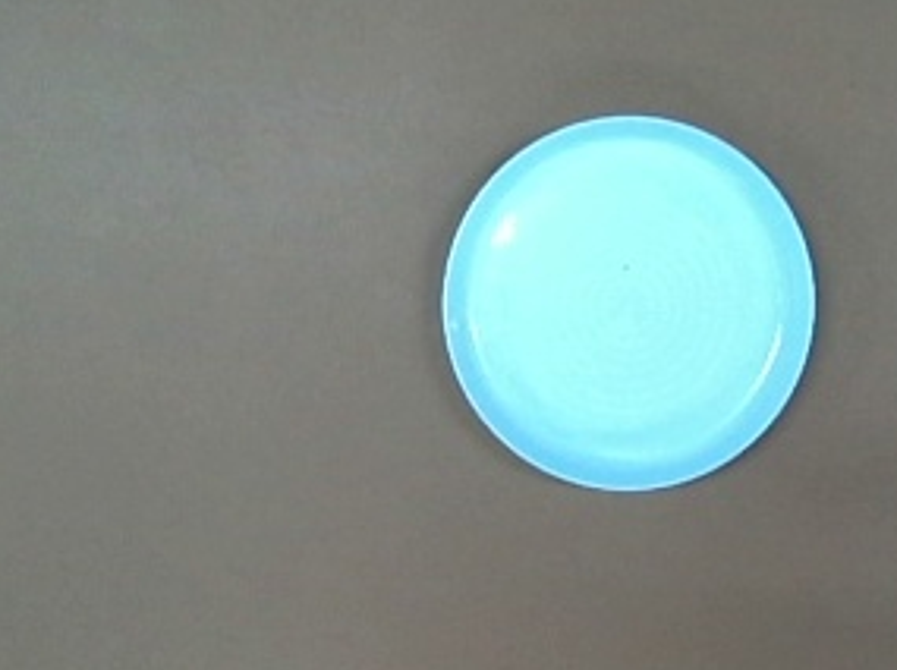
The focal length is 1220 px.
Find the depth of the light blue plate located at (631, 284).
Depth: 0.618 m.
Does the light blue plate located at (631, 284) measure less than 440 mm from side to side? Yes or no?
Yes.
